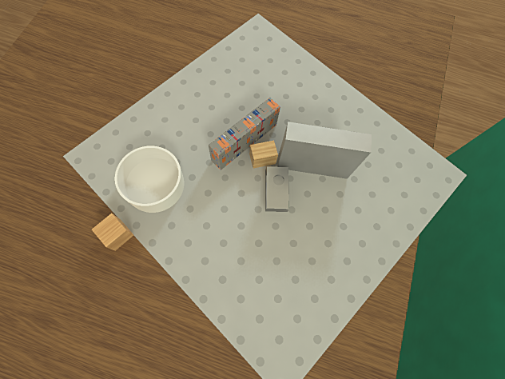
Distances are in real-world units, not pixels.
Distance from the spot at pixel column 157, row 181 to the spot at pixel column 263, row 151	169 mm
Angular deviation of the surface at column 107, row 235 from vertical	90 deg
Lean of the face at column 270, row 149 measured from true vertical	90 deg
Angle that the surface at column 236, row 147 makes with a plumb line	1 deg
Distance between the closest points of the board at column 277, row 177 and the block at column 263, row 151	8 mm
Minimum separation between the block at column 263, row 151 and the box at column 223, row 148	9 mm
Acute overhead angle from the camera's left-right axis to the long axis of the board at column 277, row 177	89 deg
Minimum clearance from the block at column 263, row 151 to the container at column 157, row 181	109 mm
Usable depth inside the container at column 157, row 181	34 mm
